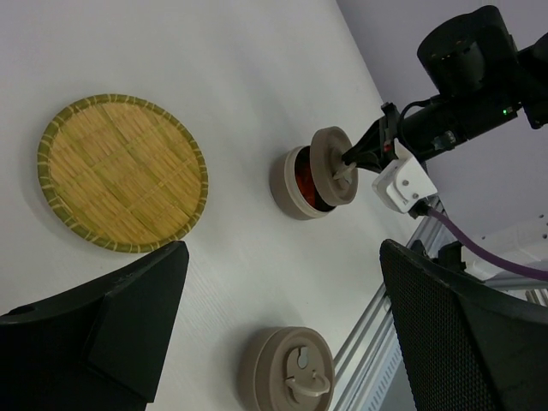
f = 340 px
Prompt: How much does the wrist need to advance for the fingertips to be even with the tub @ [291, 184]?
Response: 0.256m from the fingertips.

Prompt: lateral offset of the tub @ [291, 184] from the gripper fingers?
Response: Roughly 0.015m right for the tub @ [291, 184].

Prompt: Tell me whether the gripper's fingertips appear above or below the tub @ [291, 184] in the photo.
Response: In the photo, the gripper's fingertips are below the tub @ [291, 184].

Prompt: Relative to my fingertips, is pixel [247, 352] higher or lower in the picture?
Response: In the picture, pixel [247, 352] appears lower than the fingertips.

